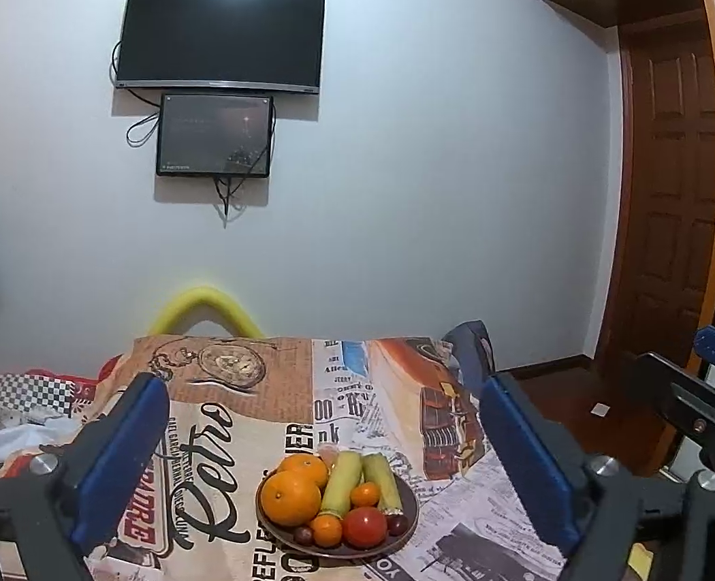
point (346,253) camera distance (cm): 162
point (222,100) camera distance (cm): 125
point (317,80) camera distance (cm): 136
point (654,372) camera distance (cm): 13
